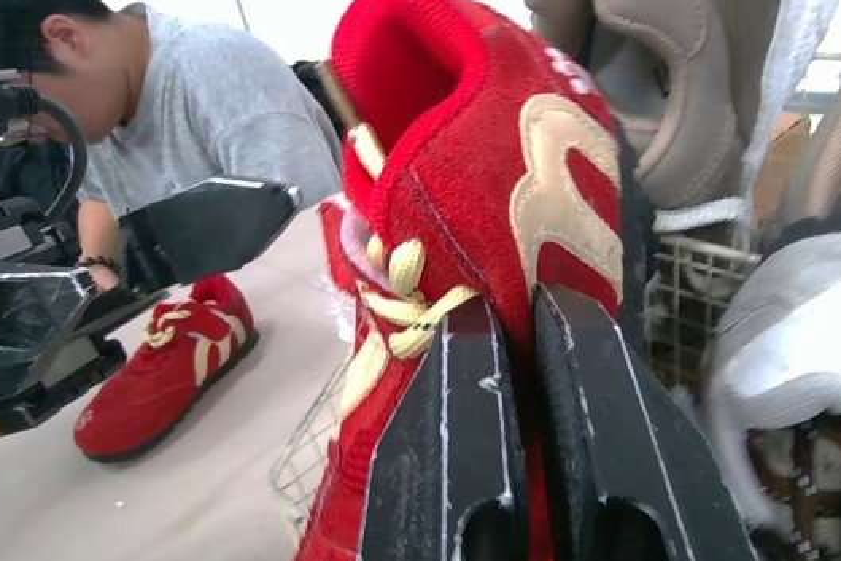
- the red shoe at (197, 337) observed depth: 45.4cm
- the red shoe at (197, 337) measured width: 5.9cm
